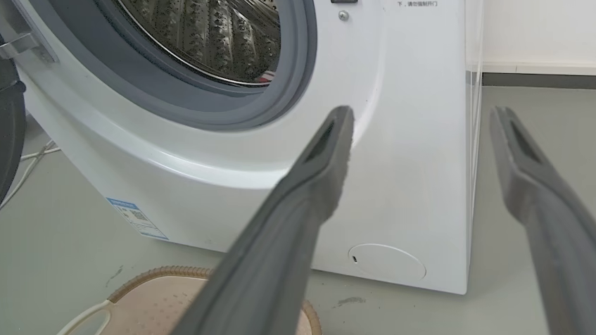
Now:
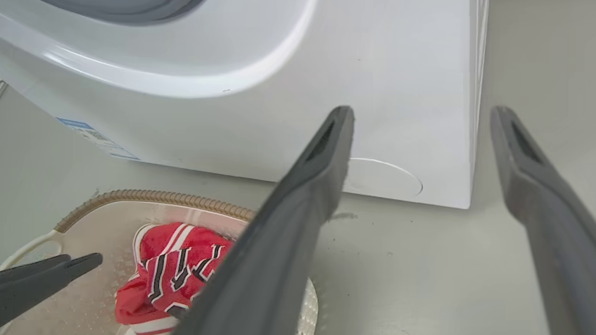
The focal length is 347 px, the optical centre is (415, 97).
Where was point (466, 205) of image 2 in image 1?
[463, 290]
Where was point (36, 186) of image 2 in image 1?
[63, 261]
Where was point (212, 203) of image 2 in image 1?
hidden
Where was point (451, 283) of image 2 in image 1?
out of view
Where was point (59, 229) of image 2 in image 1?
[112, 299]
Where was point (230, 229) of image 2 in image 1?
hidden
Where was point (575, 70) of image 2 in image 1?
[556, 168]
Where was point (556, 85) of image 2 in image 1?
hidden
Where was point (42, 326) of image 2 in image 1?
out of view
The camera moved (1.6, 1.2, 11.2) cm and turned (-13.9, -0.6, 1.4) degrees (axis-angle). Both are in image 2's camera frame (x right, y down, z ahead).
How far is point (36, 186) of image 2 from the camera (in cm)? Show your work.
Match in image 1: (63, 261)
Lens distortion: too large to triangulate
Estimated depth ≈ 59.7 cm
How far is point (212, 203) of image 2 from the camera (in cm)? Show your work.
Match in image 1: hidden, so can't triangulate
Estimated depth ≈ 36.0 cm
